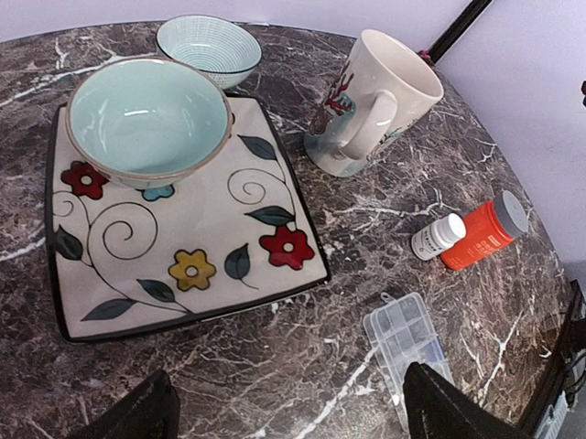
<question>Would telling the robot to swing its gripper leftward in the camera frame send it toward it or away from it, with respect to the white bottle at pixel x=444, y=232?
A. away from it
B. toward it</question>
<answer>A.</answer>
<question>Does the white bottle at pixel x=444, y=232 come before or after the image centre in a right-to-left scan?
A. after
B. before</question>
<answer>B.</answer>
